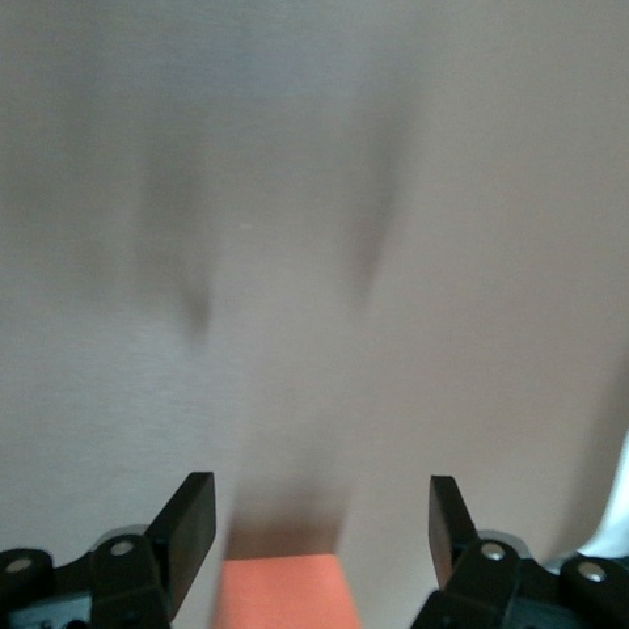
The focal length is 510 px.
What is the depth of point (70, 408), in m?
0.206
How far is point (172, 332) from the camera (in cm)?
20.9
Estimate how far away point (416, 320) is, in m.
0.243
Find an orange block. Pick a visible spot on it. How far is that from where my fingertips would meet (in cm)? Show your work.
Where the fingertips would meet: at (322, 511), depth: about 16.4 cm
Orange block: at (278, 592), depth: about 24.4 cm
Ahead = object depth - fingertip depth = 24.4 - 16.4 = 8.0 cm
Right of the fingertips: about -2.6 cm
Down from the fingertips: about 7.0 cm
Distance = sqrt(ahead^2 + right^2 + down^2) = sqrt(8.0^2 + (-2.6)^2 + 7.0^2) = 10.9 cm
